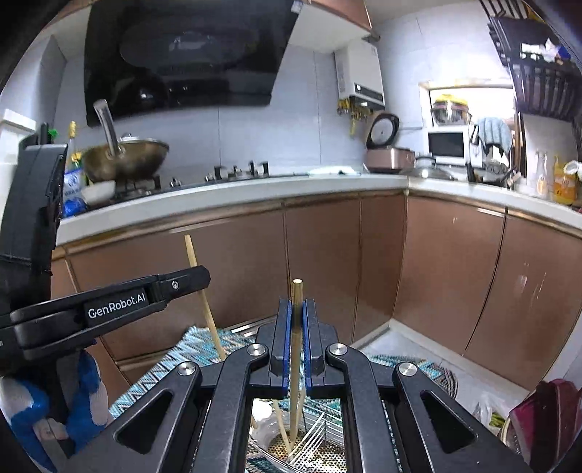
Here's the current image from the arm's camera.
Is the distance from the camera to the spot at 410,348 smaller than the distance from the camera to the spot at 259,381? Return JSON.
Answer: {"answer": false}
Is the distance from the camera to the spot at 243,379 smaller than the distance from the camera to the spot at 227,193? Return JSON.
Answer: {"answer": true}
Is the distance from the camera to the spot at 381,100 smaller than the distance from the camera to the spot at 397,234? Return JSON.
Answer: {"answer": false}
